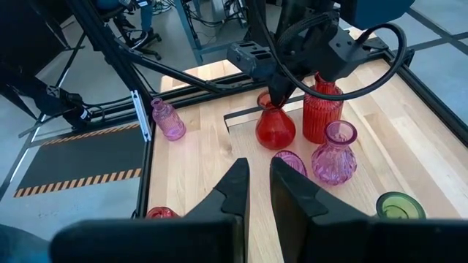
Assuming x increases rightward, does the pink vase at (333, 160) have a larger x-coordinate than the image's centre pixel? Answer: yes
The ribbed red vase at (320, 109) would vanish from the frame earliest under a pan in which direction, left or right? Answer: left
